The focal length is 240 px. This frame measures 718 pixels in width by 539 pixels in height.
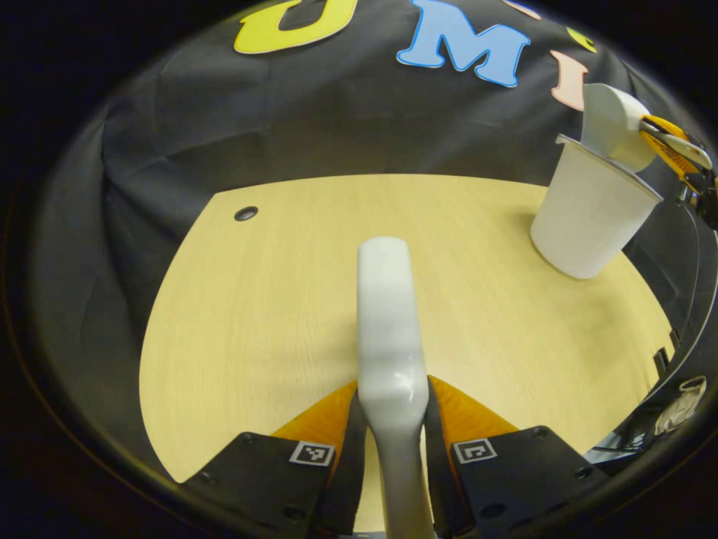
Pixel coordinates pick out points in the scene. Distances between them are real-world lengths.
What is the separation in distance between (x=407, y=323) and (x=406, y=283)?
0.029m

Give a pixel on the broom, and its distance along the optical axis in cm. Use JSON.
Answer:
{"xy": [384, 314], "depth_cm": 12.8}

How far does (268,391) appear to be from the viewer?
0.802 ft

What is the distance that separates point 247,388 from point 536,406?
1.253 feet

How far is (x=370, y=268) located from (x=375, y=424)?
0.337 ft

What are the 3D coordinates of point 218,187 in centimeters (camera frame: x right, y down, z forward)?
(-44.5, -28.5, 61.4)

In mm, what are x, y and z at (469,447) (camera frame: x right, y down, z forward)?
(37, 73, 56)

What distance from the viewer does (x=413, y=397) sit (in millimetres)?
101

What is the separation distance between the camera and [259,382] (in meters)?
0.253

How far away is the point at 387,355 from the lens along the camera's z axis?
0.374ft

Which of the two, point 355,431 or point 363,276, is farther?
point 363,276

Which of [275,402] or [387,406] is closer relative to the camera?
[387,406]

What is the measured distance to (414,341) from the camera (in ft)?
0.393

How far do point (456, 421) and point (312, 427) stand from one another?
66mm

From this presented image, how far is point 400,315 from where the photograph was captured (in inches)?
5.00

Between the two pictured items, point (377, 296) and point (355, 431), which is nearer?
point (355, 431)

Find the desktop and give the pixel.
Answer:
(249, 322)

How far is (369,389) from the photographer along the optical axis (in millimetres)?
106

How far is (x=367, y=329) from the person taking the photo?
12.6cm
